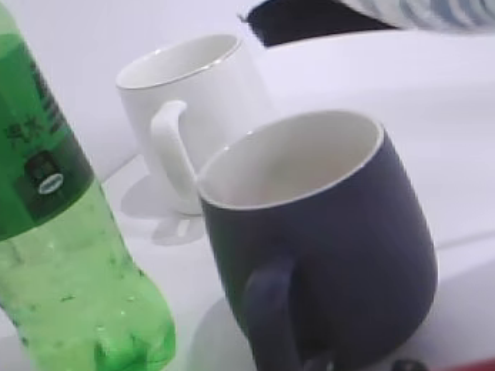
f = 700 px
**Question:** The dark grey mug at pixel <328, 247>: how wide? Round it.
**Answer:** 9 centimetres

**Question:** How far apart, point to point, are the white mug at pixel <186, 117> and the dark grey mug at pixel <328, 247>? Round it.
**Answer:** 19 centimetres

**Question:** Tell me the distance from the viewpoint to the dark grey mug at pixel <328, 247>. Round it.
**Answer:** 25 centimetres

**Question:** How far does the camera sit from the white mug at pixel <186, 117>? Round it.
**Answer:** 40 centimetres

